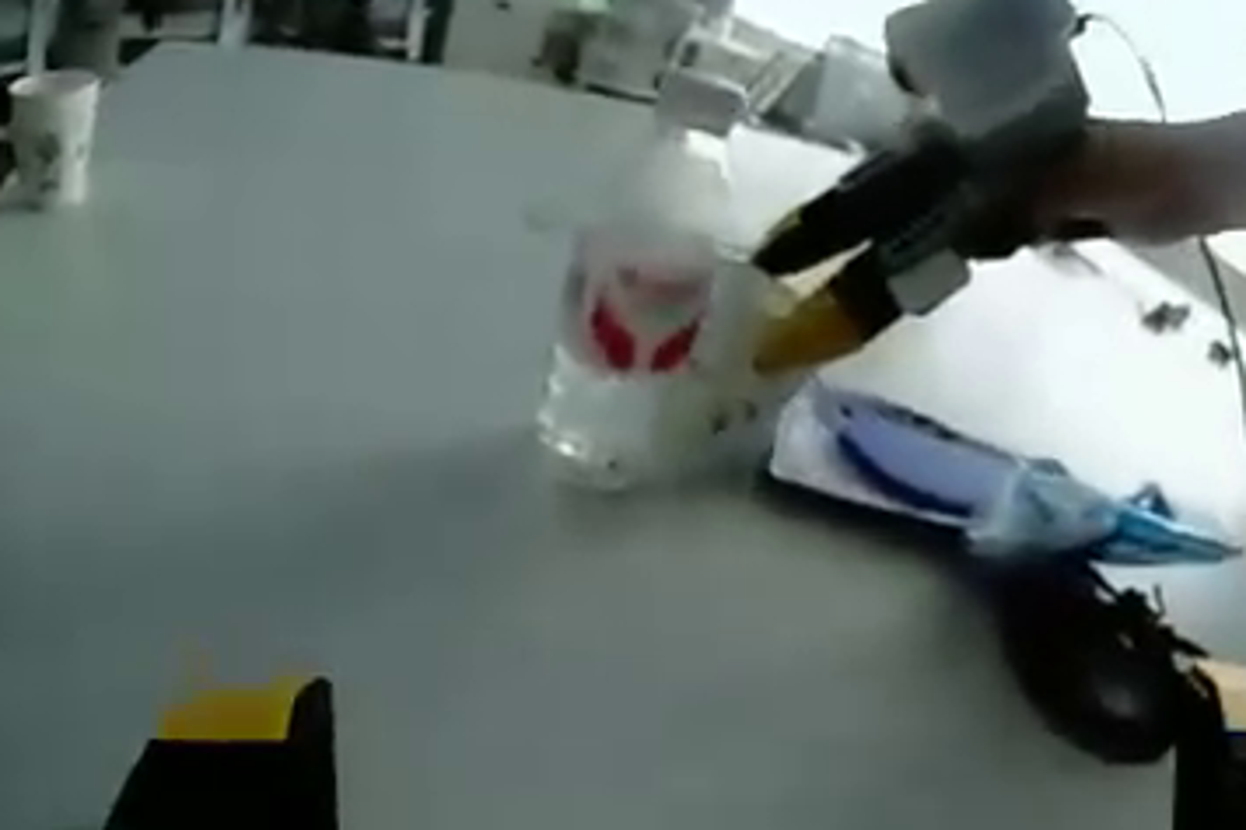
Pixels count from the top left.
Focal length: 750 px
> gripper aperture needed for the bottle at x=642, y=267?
about 5.6 cm
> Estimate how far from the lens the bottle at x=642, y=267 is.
about 26.8 cm
